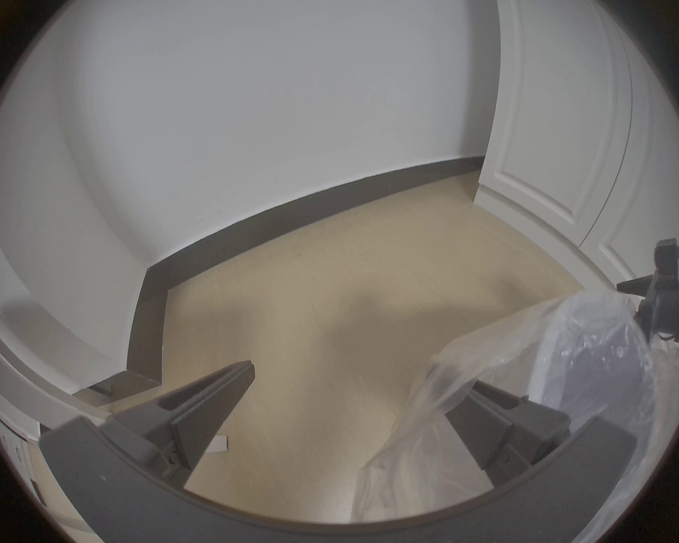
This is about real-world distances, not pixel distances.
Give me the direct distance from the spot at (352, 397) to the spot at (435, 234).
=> About 45.7 cm
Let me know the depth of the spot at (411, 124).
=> About 49.7 cm
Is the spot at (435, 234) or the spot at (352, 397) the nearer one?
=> The spot at (352, 397)
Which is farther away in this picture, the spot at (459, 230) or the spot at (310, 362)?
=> The spot at (459, 230)
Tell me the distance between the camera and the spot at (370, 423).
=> About 22.4 cm
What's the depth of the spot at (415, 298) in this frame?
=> About 36.2 cm
